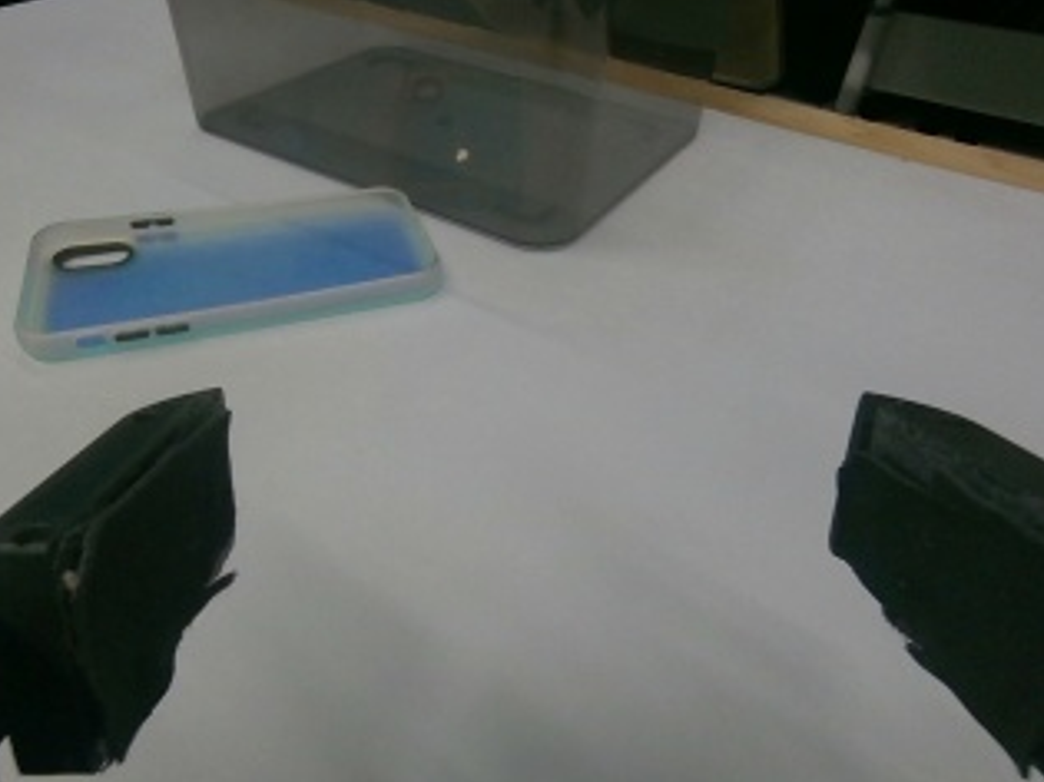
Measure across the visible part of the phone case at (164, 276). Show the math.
Real size ≈ 15.4 cm
Opposite edges: (22, 297), (429, 239)
Apparent size = sqrt((429 - 22)^2 + (297 - 239)^2) = 411 px
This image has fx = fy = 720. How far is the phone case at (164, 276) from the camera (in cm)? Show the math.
Depth = focal length * real size / apparent size = 720 * 15.4 / 411 = 27.0 cm
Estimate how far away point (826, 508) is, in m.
0.20
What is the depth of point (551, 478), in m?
0.20
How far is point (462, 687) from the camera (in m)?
0.16
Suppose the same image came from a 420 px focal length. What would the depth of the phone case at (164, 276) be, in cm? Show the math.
Depth = focal length * real size / apparent size = 420 * 15.4 / 411 = 15.7 cm
